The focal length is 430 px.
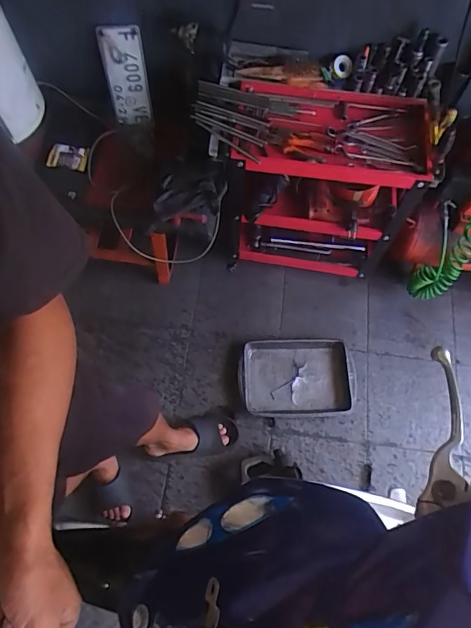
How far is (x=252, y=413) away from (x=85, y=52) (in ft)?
3.69

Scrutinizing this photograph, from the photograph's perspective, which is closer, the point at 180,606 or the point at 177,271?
the point at 180,606

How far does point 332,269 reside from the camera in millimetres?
1469

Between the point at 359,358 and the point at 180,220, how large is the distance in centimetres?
73.6

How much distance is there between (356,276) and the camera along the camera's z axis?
1455mm

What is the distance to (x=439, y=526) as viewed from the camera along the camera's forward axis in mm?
353

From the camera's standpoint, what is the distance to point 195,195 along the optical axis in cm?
110.7

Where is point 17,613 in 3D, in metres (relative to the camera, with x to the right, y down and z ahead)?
(-0.182, 0.250, 0.361)

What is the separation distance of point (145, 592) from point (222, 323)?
0.93m

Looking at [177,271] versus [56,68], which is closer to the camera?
[56,68]

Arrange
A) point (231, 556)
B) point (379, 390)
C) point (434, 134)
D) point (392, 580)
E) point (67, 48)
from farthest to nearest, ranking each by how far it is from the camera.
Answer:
point (379, 390)
point (67, 48)
point (434, 134)
point (231, 556)
point (392, 580)

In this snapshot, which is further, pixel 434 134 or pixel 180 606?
pixel 434 134

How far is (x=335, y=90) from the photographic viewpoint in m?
1.13

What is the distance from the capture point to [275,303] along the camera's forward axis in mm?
1518

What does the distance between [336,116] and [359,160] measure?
6.07 inches

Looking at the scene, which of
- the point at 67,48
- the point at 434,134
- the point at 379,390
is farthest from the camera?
the point at 379,390

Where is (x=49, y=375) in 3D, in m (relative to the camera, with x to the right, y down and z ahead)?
(-0.181, 0.060, 0.421)

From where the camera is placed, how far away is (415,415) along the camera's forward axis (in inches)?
53.65

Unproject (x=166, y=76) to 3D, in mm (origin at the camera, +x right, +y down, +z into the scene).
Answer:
(-185, -637, 1162)

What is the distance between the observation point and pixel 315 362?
4.623ft

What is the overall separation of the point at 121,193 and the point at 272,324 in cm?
65.5

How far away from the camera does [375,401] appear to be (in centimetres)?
137.0

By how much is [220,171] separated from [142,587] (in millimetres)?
996
